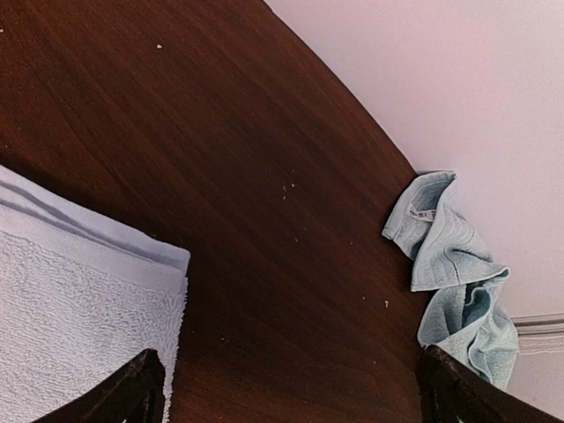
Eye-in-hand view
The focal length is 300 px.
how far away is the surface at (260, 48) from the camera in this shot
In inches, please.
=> Estimated at 9 inches.
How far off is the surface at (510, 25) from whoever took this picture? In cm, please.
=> It's 16 centimeters away.
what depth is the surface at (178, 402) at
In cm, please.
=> Roughly 14 centimeters from the viewpoint.
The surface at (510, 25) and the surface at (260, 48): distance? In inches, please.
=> About 9 inches apart.
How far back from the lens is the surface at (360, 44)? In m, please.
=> It's about 0.25 meters away.
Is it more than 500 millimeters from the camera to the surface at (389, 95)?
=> no
